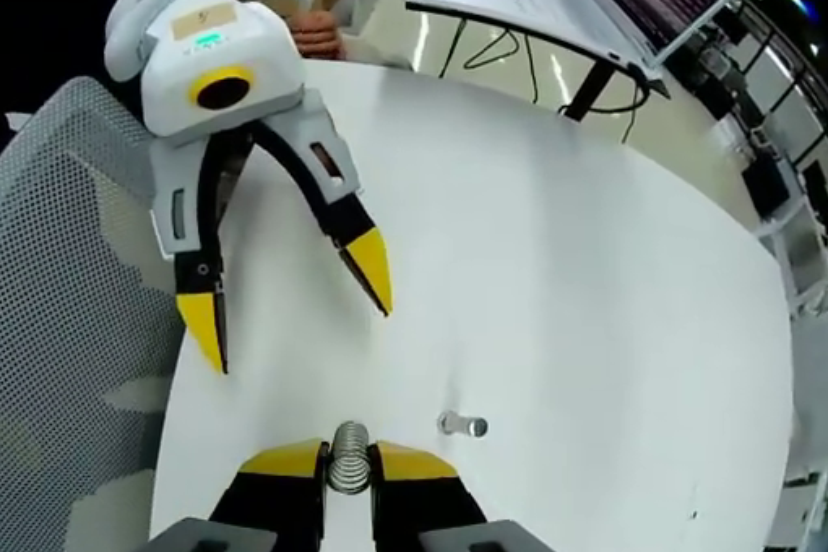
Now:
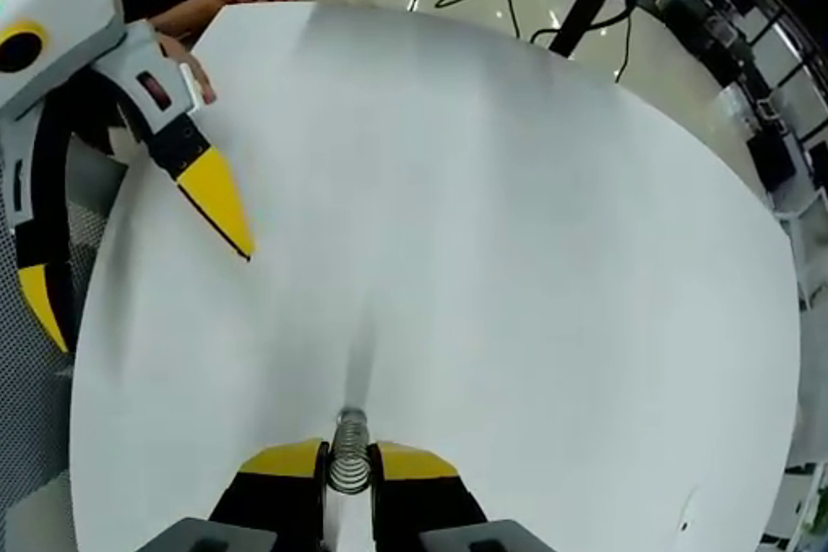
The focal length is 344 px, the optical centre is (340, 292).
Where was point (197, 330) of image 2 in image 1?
[312, 346]
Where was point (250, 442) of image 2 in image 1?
hidden
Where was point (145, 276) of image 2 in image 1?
[258, 298]
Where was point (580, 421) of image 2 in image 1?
[604, 417]
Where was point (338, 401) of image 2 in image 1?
[432, 403]
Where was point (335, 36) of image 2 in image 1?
[406, 101]
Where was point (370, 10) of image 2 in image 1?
[431, 78]
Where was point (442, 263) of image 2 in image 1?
[504, 296]
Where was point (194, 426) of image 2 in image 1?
[306, 429]
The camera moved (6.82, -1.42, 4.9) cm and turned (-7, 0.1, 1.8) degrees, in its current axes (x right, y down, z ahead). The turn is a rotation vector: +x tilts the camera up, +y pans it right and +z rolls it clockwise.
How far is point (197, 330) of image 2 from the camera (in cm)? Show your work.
In image 1: (312, 346)
Lens distortion: too large to triangulate
Depth by eye ≈ 19.7 cm
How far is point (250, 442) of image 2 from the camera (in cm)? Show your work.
In image 1: hidden, so can't triangulate
Depth by eye ≈ 18.3 cm
